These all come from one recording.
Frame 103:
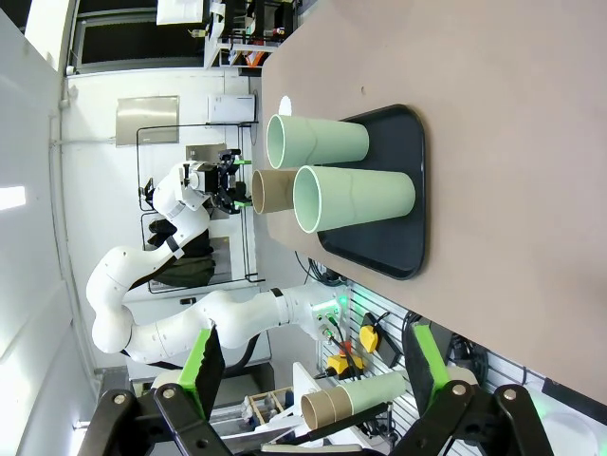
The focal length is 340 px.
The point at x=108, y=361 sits 3.94 metres from the camera.
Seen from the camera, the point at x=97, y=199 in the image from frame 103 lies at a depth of 3.66 metres.
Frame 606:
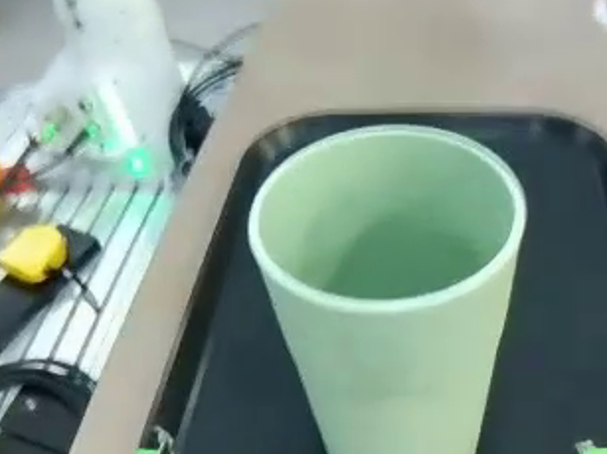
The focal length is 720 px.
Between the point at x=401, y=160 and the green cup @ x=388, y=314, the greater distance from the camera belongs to the point at x=401, y=160.
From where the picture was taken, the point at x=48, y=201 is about 0.76 metres away.
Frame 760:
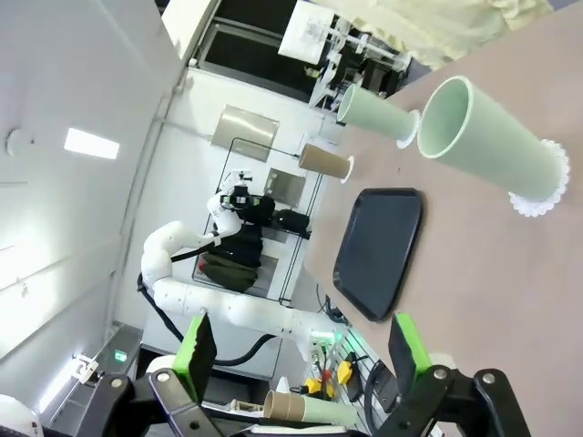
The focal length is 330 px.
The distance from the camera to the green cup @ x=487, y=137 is 0.25 metres.
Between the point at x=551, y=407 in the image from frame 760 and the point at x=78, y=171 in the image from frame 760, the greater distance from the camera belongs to the point at x=78, y=171 in the image from frame 760.
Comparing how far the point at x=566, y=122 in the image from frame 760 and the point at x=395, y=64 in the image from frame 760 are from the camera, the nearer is the point at x=566, y=122 in the image from frame 760.
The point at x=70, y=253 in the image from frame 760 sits 2.73 metres from the camera.
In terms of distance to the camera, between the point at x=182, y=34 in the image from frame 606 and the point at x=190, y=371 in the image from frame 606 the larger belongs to the point at x=182, y=34 in the image from frame 606.
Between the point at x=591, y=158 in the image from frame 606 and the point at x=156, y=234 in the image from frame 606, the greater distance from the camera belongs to the point at x=156, y=234 in the image from frame 606.
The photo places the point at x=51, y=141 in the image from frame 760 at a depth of 1.99 metres.
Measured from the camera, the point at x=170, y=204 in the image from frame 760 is 4.33 metres away.
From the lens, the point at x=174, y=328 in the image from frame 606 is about 0.42 metres away.
